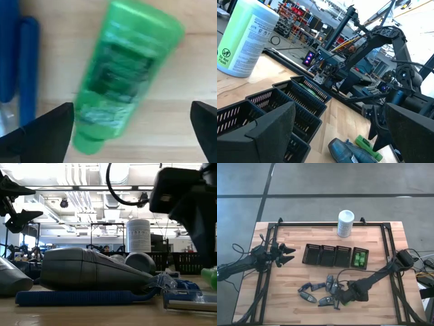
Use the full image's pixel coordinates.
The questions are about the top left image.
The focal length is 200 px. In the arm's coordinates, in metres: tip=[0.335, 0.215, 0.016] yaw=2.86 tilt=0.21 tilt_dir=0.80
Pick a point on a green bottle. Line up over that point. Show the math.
Green bottle: pixel (125, 75)
Where the gripper would land: (137, 107)
Gap right in the picture ≈ -0.007 m
Gap up in the picture ≈ 0.021 m
Picture right, in the arm's axes = (cos(yaw), sin(yaw)) = (cos(2.86), sin(2.86)) = (-0.961, 0.278)
Picture up, in the arm's axes = (-sin(yaw), cos(yaw)) = (-0.278, -0.961)
Move = gap right * picture right + gap up * picture up = -0.007 * (-0.961, 0.278) + 0.021 * (-0.278, -0.961) = (0.001, -0.022) m
Target = tip + move = (0.335, 0.215) + (0.001, -0.022) = (0.336, 0.193) m
Length of the move = sqrt(0.001^2 + (-0.022)^2) = 0.022 m
Lined up before moving (within 0.02 m)? 0.022 >= 0.02, so no
